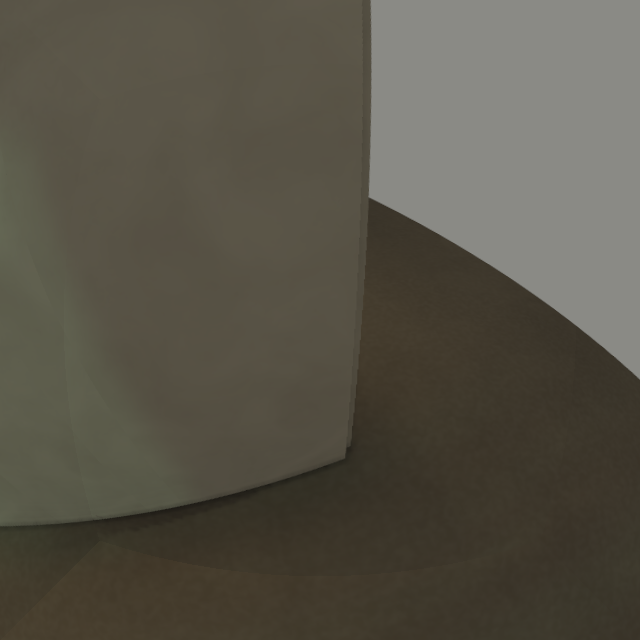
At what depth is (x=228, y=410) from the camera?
1.060m

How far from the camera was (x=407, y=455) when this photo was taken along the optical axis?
1556mm

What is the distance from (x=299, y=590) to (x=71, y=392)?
114.2 centimetres

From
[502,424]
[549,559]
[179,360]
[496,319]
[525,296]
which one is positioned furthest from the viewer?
[525,296]

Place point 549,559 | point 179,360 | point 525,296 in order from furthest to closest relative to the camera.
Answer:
1. point 525,296
2. point 549,559
3. point 179,360

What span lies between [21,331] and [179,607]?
48.33 inches

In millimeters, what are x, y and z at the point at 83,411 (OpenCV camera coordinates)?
(-762, 295, 830)

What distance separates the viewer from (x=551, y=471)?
135.0 cm

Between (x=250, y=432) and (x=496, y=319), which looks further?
(x=496, y=319)

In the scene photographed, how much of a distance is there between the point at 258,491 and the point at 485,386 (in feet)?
4.975

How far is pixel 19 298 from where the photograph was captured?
0.578m

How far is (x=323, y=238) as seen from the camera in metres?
0.839

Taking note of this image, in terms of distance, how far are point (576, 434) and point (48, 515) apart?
3.035 meters

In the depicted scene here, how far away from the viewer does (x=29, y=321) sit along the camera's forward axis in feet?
2.030

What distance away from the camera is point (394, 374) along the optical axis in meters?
2.040

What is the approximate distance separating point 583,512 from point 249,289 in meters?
1.937

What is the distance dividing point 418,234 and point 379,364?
2.526 metres

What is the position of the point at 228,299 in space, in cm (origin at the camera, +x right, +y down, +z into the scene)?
(-24.0, -5.4, 83.3)

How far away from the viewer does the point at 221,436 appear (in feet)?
3.683

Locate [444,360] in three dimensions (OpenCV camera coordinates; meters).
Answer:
(0.858, 0.279, 2.126)

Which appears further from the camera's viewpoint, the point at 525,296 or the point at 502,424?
the point at 525,296

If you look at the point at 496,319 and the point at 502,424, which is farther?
the point at 496,319

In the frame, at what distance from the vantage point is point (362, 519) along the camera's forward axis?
50.61 inches
